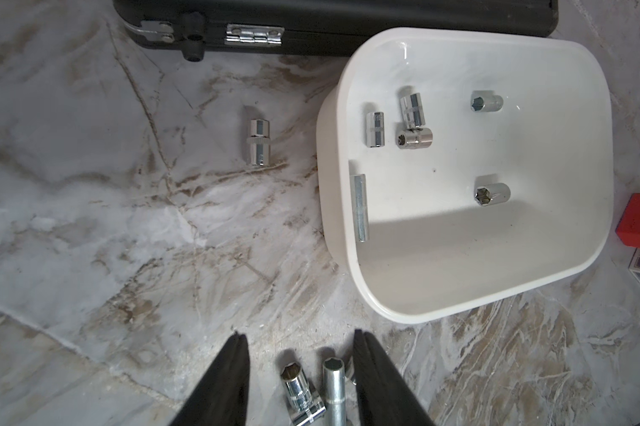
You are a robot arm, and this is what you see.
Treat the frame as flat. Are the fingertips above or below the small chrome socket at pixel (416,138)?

below

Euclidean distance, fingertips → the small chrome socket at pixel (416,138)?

18.9 centimetres

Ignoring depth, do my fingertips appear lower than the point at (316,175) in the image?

yes

